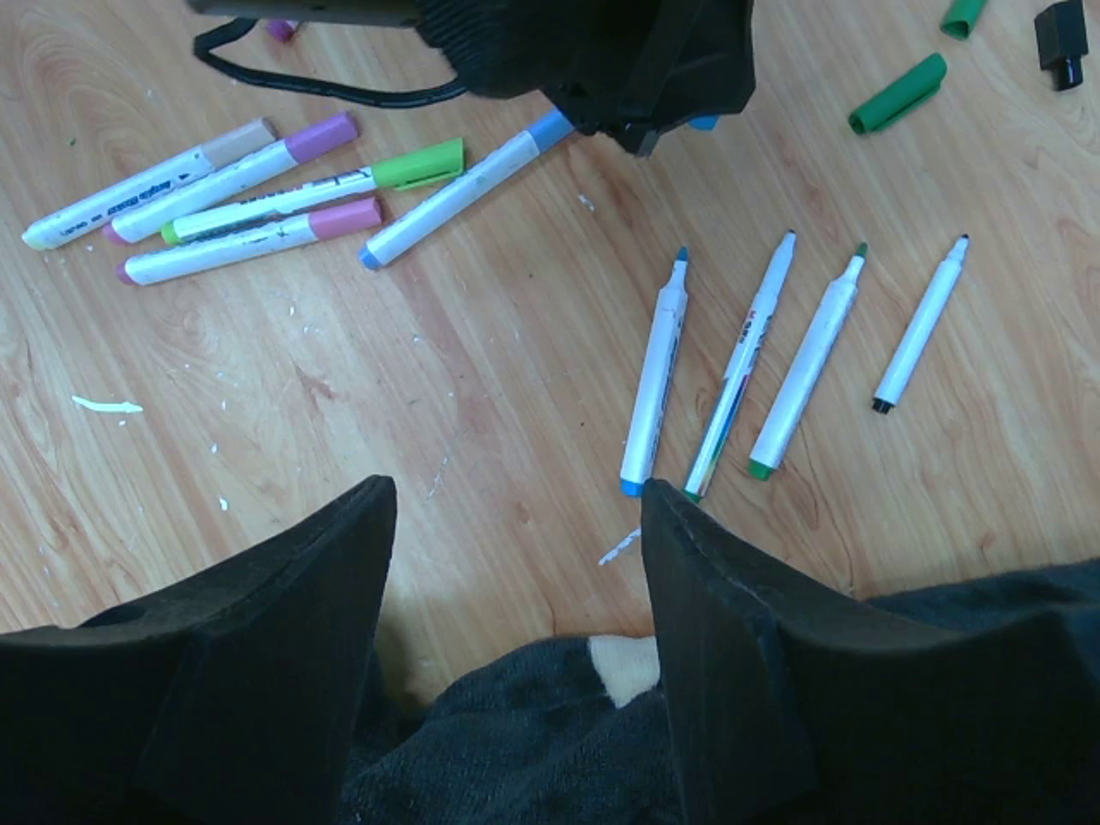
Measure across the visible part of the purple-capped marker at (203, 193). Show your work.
Actual span ≈ 12.3 cm
Edges: (108, 238), (354, 122)
Span in pixels = sqrt((354 - 108)^2 + (238 - 122)^2) = 272 px
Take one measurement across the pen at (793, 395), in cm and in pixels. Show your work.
Actual span ≈ 11.2 cm
Edges: (756, 477), (863, 244)
Span in pixels = sqrt((863 - 756)^2 + (477 - 244)^2) = 256 px
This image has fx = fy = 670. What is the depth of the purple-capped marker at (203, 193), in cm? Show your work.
Depth = focal length * actual span / span in pixels = 670 * 12.3 / 272 = 30.3 cm
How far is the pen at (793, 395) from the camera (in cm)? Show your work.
Depth = focal length * actual span / span in pixels = 670 * 11.2 / 256 = 29.3 cm
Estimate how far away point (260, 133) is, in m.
0.293
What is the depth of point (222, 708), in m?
0.070
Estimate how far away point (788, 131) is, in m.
0.294
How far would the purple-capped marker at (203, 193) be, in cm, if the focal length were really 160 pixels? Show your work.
Depth = focal length * actual span / span in pixels = 160 * 12.3 / 272 = 7.2 cm
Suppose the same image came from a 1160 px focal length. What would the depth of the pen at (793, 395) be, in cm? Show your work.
Depth = focal length * actual span / span in pixels = 1160 * 11.2 / 256 = 50.8 cm
